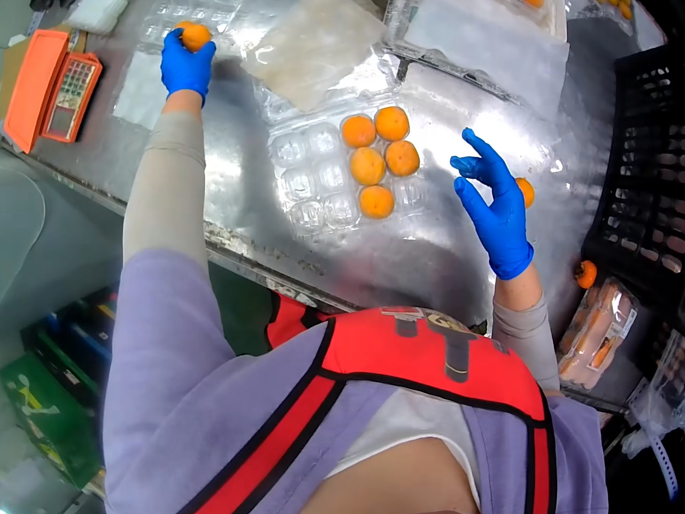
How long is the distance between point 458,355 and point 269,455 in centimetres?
17.7

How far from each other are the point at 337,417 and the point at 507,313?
25.0 centimetres

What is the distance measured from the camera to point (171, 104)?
0.30m

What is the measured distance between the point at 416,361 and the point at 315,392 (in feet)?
0.29

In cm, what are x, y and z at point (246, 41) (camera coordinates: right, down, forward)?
(-14.3, -36.1, 37.6)

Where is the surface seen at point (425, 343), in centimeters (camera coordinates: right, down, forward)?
(7.7, 7.7, 25.3)

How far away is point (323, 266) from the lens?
487mm

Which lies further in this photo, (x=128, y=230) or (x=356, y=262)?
(x=356, y=262)

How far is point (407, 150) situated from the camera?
40.1 cm

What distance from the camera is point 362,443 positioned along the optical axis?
0.577 feet

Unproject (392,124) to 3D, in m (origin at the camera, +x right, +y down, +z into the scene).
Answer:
(0.076, -0.184, 0.383)

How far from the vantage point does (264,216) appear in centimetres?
47.1

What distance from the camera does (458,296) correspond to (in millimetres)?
487

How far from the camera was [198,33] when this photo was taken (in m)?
0.31

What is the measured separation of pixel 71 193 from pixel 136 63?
70.9 cm

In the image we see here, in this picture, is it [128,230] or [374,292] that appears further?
[374,292]

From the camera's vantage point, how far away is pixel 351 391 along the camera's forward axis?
205 mm

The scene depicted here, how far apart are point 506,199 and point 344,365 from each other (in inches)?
9.44

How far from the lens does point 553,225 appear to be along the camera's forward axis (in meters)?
0.43

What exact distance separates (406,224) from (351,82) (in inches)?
9.38
